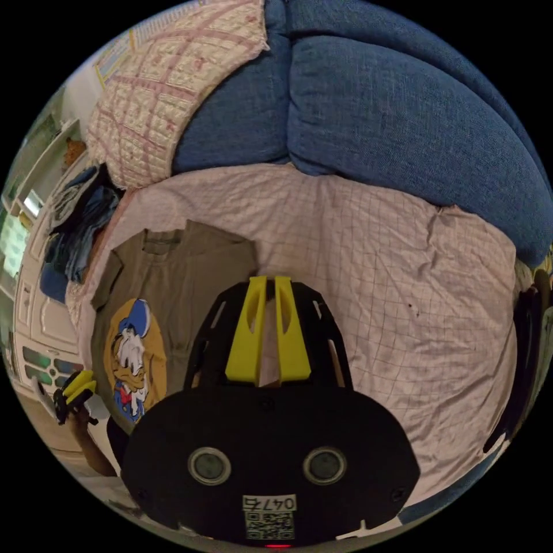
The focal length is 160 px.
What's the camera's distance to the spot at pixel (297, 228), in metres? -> approx. 0.231 m
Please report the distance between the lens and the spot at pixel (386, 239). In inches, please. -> approx. 7.9 in
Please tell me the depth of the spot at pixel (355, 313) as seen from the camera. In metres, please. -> approx. 0.177 m
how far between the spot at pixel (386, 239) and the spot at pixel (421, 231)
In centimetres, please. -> approx. 8.1 cm
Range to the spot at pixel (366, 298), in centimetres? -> approx. 18.0 cm
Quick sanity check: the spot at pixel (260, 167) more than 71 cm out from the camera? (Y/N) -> N
